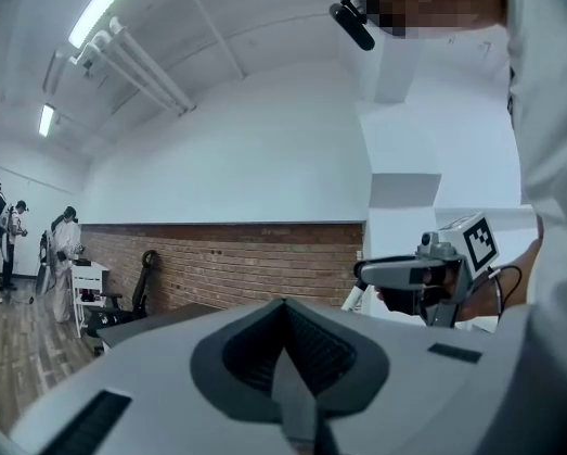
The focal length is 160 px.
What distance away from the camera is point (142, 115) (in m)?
1.762

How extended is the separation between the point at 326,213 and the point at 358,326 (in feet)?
3.103

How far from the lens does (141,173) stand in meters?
1.579

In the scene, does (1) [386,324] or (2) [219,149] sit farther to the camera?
(2) [219,149]

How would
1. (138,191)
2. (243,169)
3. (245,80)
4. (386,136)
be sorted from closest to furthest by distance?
1. (386,136)
2. (243,169)
3. (245,80)
4. (138,191)

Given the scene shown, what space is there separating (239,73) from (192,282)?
7.142 ft

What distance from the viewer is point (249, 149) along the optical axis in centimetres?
119.3

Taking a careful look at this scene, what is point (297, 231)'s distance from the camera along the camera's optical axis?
1148 mm

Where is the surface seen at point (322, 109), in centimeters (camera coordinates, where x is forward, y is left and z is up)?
(110.3, -31.6, 93.9)

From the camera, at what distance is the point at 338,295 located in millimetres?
1023

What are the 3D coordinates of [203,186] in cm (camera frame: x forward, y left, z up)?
(125.4, 67.0, 33.9)

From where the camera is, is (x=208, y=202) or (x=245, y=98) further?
(x=245, y=98)

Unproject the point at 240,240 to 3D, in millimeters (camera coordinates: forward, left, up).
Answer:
(1248, 337, -103)

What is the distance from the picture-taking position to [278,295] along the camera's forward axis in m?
1.121

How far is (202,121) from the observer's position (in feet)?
4.669

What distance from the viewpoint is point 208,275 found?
127.8cm

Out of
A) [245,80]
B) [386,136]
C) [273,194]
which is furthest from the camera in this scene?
[245,80]

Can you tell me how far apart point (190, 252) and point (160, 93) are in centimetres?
173.8

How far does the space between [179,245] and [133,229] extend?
0.960 metres

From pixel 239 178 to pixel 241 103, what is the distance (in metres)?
0.853

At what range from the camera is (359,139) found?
0.999 metres

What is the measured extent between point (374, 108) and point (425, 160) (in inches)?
17.31

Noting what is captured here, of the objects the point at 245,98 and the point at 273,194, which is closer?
the point at 273,194
